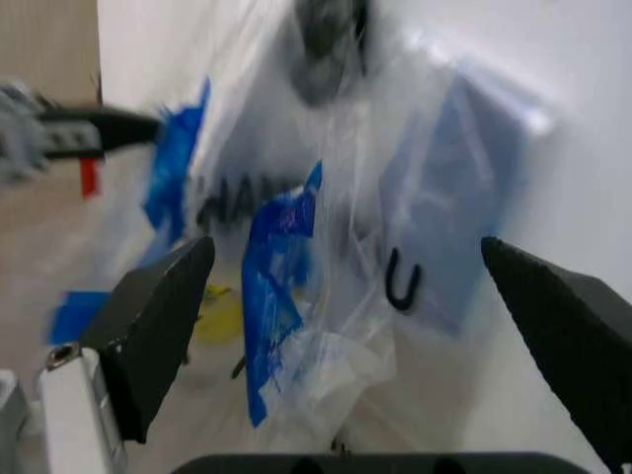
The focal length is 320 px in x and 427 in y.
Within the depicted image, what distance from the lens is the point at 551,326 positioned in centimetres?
8.4

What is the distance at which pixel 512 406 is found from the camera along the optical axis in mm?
174

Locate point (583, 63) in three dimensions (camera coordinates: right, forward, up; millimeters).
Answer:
(121, 142, 59)

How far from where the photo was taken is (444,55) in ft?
0.597

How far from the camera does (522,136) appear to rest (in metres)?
0.152

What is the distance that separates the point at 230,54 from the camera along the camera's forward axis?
350mm

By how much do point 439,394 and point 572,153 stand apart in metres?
0.123

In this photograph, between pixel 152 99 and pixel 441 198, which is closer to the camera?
pixel 441 198

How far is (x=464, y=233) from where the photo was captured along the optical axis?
17.8cm

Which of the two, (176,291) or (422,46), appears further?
(422,46)

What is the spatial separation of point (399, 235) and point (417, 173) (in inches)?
1.26

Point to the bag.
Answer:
(286,257)

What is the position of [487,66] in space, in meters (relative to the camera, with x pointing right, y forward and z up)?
(0.092, 0.167, 0.068)

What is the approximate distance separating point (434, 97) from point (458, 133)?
23 millimetres

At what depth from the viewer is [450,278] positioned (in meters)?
0.186

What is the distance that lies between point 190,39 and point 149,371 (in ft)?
1.391

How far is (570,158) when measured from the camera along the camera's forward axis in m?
0.146

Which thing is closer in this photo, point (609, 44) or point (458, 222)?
point (609, 44)
